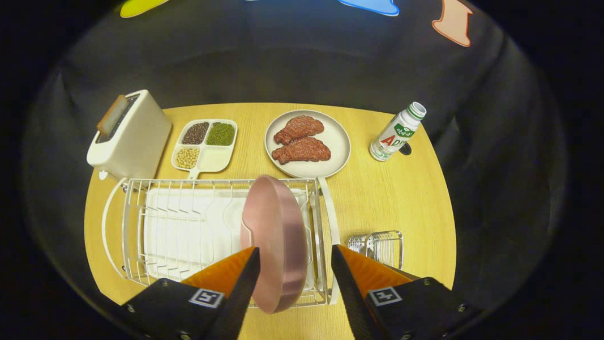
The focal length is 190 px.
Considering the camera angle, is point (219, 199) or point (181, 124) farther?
point (181, 124)

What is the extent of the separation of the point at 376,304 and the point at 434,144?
0.96 meters

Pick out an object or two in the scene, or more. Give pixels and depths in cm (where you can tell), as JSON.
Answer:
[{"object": "small wire basket", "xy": [379, 247]}, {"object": "cream toaster", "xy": [131, 134]}, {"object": "pink plate", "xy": [275, 241]}, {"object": "wooden table", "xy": [405, 202], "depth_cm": 40.7}, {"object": "white bottle", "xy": [397, 132], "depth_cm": 34.8}, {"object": "white wire dish rack", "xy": [179, 230]}]

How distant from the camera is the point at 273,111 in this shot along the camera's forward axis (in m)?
0.50

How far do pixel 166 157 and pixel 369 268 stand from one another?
0.50 meters

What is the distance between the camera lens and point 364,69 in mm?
421

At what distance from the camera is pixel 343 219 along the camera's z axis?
0.37 m

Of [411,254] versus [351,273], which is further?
[411,254]

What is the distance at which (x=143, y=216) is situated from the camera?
0.975ft

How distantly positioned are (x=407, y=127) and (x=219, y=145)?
42.1cm

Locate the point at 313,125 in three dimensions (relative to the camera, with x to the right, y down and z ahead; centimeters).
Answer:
(2.9, -13.0, 46.0)

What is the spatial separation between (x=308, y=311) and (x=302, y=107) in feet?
1.95

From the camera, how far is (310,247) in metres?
0.33

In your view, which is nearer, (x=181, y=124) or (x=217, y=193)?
(x=217, y=193)

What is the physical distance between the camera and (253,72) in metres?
0.42

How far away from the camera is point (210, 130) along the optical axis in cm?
42.8

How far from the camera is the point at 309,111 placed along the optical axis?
47.3 centimetres

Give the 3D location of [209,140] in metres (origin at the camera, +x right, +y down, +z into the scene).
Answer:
(-0.227, -0.084, 0.411)
